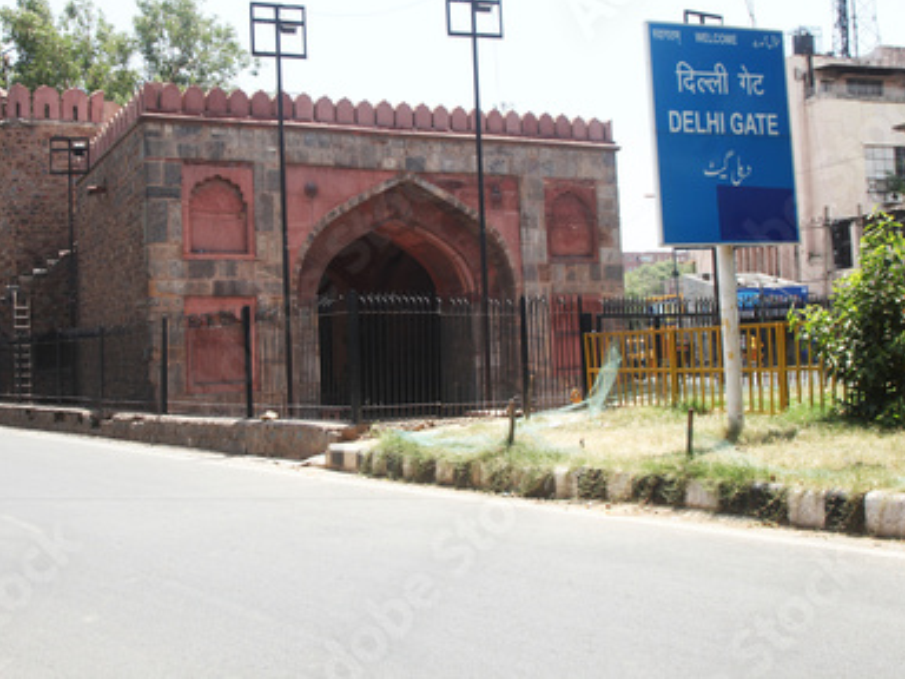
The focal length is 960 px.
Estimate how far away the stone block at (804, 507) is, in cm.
580.1
